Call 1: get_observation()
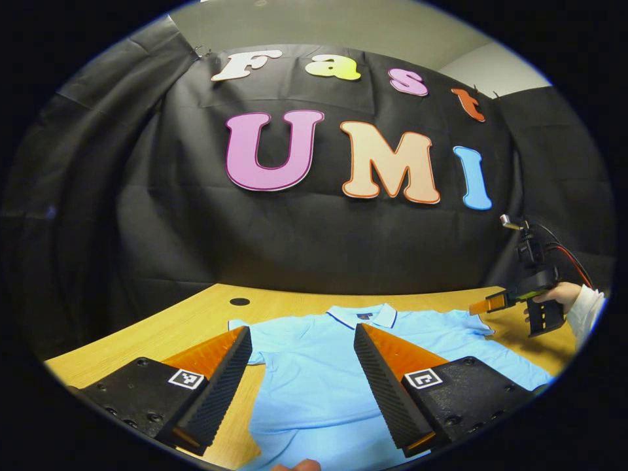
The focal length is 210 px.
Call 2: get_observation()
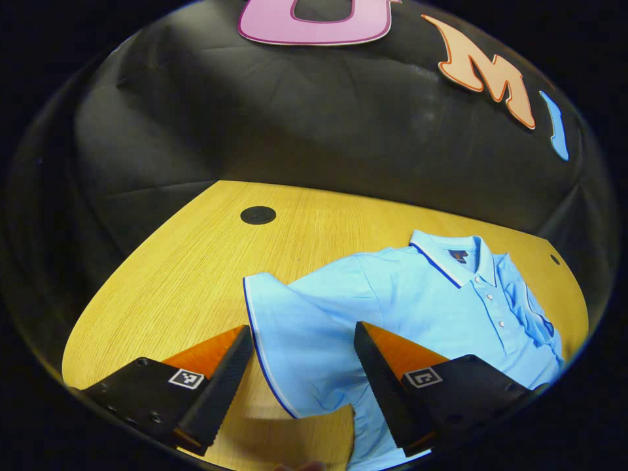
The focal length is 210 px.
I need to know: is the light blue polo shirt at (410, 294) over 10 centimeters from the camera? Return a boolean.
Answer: true
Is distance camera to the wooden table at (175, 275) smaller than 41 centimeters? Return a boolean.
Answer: true
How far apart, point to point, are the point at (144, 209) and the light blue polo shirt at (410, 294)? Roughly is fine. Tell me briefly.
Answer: Looks like 56 centimeters.
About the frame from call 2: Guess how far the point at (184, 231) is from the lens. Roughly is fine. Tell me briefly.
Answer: 24 centimeters, roughly.
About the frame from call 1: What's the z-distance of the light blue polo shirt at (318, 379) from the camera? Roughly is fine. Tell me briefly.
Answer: Somewhere near 20 centimeters.
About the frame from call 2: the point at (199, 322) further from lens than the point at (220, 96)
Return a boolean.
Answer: false
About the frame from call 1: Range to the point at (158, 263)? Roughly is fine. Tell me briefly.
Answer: Around 55 centimeters.
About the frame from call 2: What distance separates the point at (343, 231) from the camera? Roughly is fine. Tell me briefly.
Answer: I'd say 29 centimeters.
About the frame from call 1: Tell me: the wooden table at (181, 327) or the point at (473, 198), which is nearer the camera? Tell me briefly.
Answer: The wooden table at (181, 327) is the nearer one.
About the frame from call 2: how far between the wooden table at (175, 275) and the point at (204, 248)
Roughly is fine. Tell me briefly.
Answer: 5 centimeters or so.
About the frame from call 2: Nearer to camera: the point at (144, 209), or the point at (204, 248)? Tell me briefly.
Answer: The closer one is the point at (204, 248).
